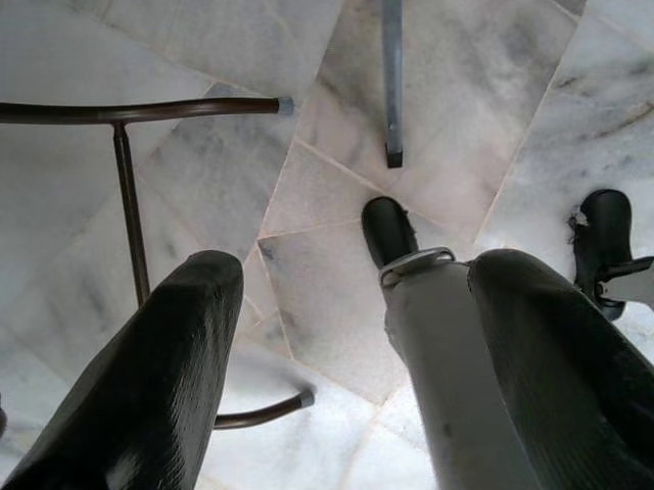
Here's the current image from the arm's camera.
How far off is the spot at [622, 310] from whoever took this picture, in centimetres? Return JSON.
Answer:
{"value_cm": 57.6}
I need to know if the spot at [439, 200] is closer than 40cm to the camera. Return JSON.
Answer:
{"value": false}
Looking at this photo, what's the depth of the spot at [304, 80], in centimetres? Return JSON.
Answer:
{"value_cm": 60.5}
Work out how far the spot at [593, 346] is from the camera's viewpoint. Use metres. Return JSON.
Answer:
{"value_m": 0.064}
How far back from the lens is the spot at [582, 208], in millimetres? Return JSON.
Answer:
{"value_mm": 602}
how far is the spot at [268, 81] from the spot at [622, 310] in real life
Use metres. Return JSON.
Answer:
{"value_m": 0.595}
